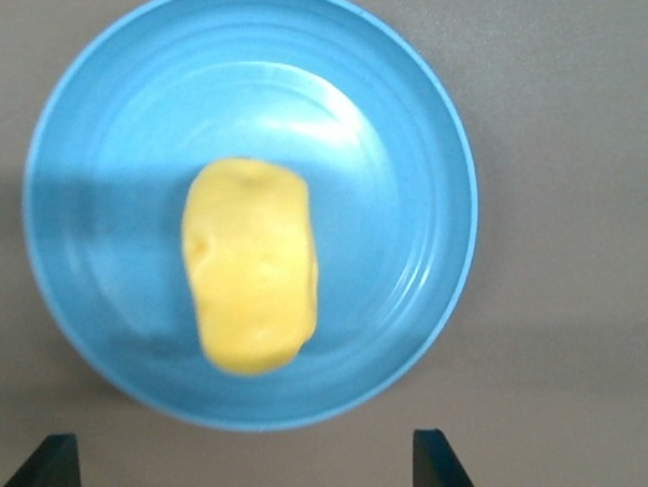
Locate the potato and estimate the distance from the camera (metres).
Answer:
[249,265], 0.220 metres

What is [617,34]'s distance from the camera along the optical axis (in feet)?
0.854

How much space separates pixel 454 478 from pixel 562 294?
18.0cm

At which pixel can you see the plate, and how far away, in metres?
(90,103), 0.241 metres

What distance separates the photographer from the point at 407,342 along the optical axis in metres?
0.261

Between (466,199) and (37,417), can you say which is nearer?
(466,199)

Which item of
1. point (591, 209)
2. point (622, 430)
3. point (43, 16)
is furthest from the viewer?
point (622, 430)

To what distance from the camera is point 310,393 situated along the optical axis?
266mm

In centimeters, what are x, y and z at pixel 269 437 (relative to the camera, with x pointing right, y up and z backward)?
(-2.8, -9.9, -28.8)

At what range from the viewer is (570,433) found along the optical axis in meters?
0.295

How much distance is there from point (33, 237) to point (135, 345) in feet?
0.223

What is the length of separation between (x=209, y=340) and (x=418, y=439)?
108 mm

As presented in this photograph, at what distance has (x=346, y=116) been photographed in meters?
0.253

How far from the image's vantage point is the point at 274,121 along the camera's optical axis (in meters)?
0.254

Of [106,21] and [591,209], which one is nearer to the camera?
[106,21]

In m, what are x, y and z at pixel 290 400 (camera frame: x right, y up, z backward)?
(-0.016, -0.074, -0.267)

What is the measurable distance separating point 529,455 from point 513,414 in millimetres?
25

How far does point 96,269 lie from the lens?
0.850 feet

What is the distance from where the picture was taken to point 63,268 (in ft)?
0.825
